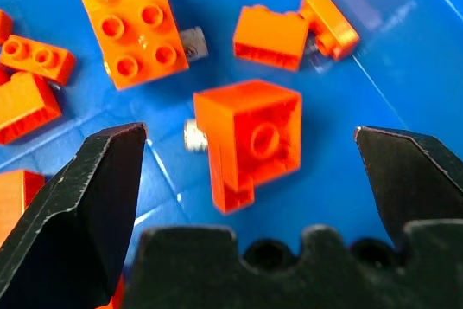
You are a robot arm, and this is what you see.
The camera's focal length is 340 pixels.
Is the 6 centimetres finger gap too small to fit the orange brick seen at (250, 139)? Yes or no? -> no
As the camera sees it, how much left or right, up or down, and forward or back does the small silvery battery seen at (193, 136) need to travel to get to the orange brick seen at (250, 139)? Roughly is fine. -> right: 2 centimetres / down: 0 centimetres / back: 2 centimetres
